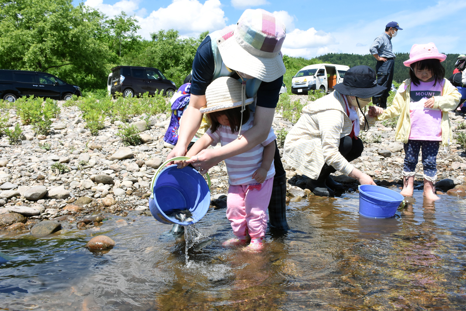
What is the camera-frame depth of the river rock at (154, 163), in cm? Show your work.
Edges: (145, 164), (161, 158)
True size parallel to the image plane ≈ 22.8 cm
Size in pixels = √((161 - 145)² + (164 - 158)²) = 17 px
Focal length ≈ 340 px
Depth = focal length · true size / size in pixels = 340 · 22.8 / 17 = 456.0 cm
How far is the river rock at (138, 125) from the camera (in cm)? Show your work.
Edges: (130, 125), (146, 121)
True size parallel to the image plane ≈ 28.1 cm
Size in pixels = √((146 - 130)² + (125 - 121)²) = 16 px
Depth = focal length · true size / size in pixels = 340 · 28.1 / 16 = 597.1 cm
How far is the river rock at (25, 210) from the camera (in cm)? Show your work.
Edges: (7, 208), (40, 212)
True size parallel to the image plane ≈ 31.1 cm
Size in pixels = √((40 - 7)² + (212 - 208)²) = 33 px
Depth = focal length · true size / size in pixels = 340 · 31.1 / 33 = 320.4 cm
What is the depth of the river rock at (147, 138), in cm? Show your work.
Edges: (141, 138), (152, 138)
True size parallel to the image plane ≈ 18.2 cm
Size in pixels = 152 - 141 = 11 px
Depth = focal length · true size / size in pixels = 340 · 18.2 / 11 = 562.5 cm
